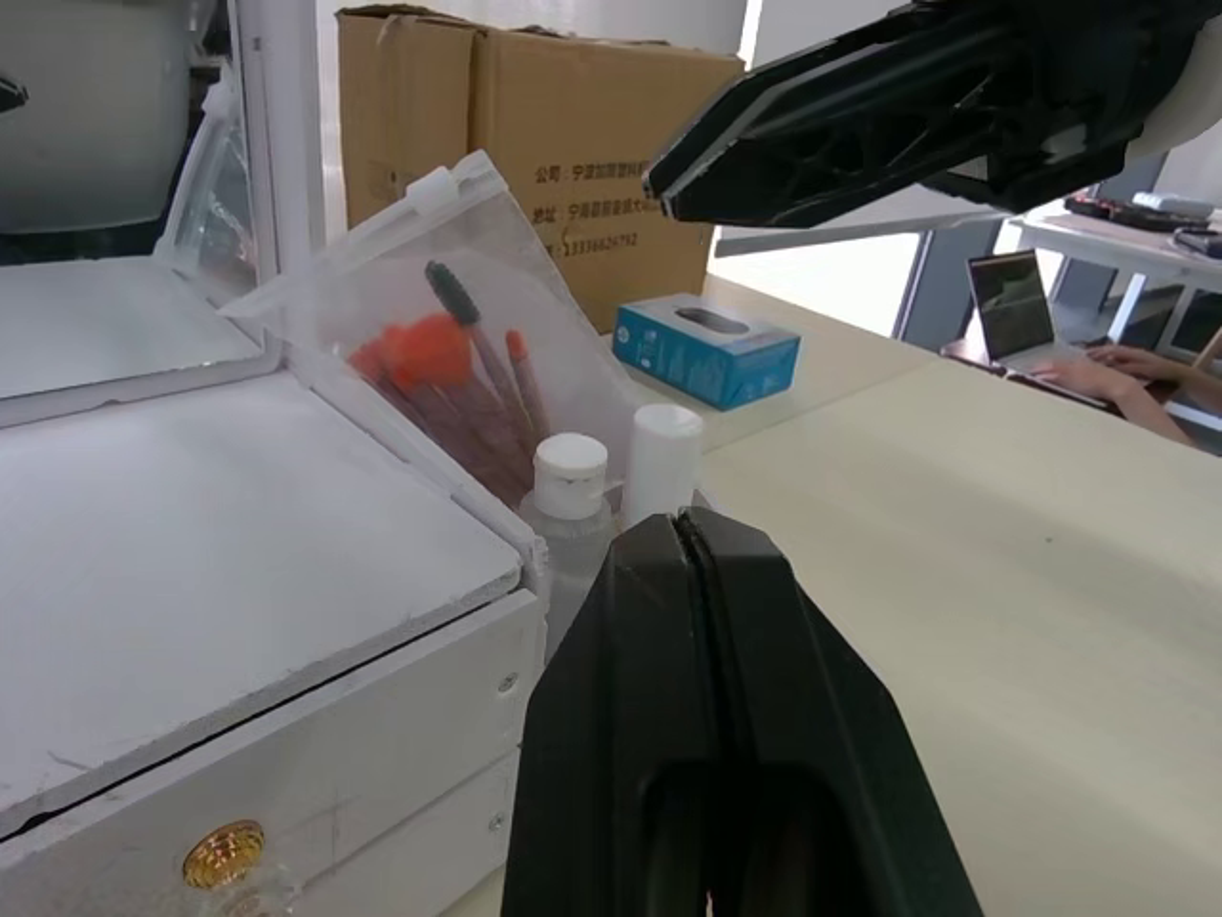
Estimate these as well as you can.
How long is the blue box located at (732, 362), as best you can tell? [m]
0.144 m.
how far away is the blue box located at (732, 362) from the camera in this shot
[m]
0.528 m.
